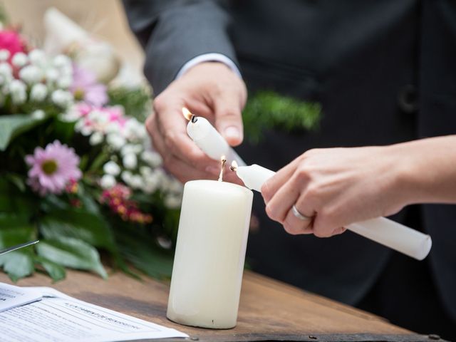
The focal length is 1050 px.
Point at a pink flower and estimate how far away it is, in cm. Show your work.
Location: (53, 168)
Edge pixels: (28, 184), (74, 152)
Size in the image = sqrt((74 - 28)**2 + (184 - 152)**2) = 56 px
Real size ~ 5.6 cm
Depth = focal length * real size / size in the image = 1050 * 5.6 / 56 = 105.0 cm
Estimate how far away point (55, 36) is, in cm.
129.4
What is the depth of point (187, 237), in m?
0.886
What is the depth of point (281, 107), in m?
1.192
